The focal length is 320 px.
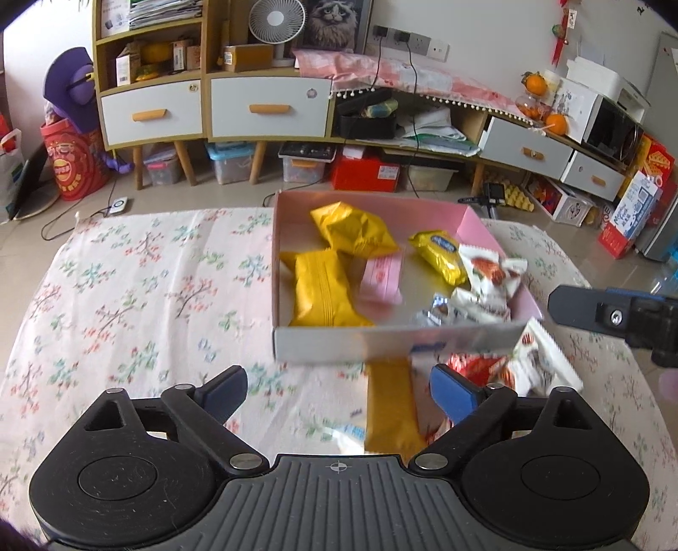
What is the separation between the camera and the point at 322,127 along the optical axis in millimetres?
913

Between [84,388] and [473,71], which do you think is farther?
[473,71]

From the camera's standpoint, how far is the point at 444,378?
0.391 feet

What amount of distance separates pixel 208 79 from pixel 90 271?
0.750 metres

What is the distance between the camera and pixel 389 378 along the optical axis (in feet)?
0.778

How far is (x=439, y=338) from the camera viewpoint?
0.248 metres

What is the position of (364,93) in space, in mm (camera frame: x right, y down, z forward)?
(73, -613, 834)

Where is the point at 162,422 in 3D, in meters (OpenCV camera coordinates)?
(-0.055, 0.040, 0.081)

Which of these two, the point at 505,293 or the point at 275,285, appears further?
the point at 505,293

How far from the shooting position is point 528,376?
0.710ft

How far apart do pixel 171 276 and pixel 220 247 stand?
2.67 inches

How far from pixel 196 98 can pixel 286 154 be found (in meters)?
0.358

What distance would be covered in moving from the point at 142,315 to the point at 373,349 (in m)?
0.221

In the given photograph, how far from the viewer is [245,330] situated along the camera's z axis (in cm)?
27.3

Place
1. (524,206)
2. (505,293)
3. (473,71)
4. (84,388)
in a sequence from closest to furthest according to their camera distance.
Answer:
(84,388)
(505,293)
(473,71)
(524,206)

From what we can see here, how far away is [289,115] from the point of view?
86.4cm

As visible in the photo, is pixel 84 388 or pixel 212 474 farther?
pixel 84 388

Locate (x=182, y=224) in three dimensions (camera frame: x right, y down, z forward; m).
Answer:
(-0.201, -0.087, 0.360)

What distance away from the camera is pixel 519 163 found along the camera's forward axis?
1.031 m

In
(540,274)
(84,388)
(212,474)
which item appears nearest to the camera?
(212,474)

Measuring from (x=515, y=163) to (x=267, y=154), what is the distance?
94.9 cm

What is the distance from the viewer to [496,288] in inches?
10.88

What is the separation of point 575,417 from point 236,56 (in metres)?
1.018
